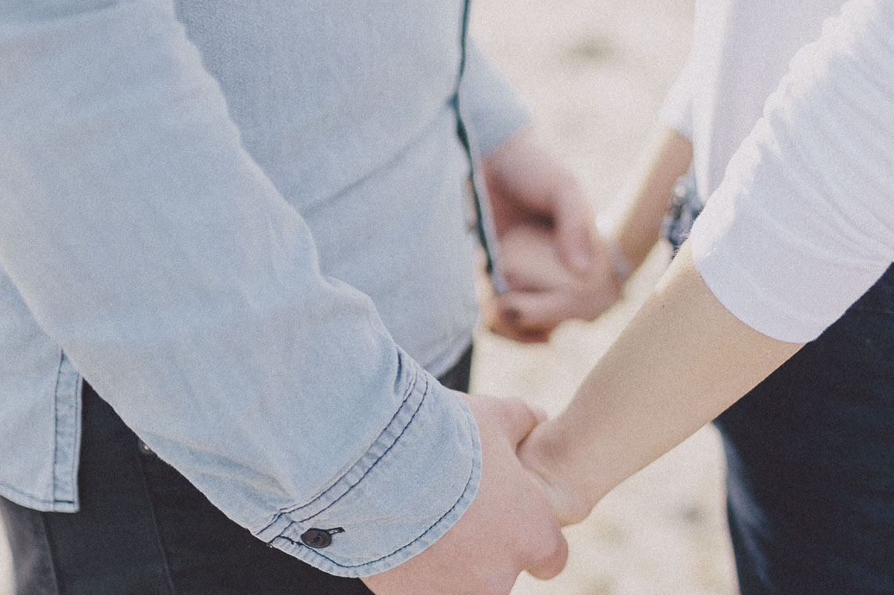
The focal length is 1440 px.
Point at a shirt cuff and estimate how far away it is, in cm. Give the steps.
Position in the image: (390, 490)
Edge pixels: (308, 563), (474, 416)
Span in pixels = √((474 − 308)² + (563 − 416)²) = 222 px
Physical span ≈ 11.1 cm
Depth = focal length × physical span ÷ span in pixels = 1440 × 11.1 ÷ 222 = 72.0 cm
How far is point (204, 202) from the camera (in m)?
0.648
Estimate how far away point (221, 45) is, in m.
0.716
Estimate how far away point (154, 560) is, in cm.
78.3
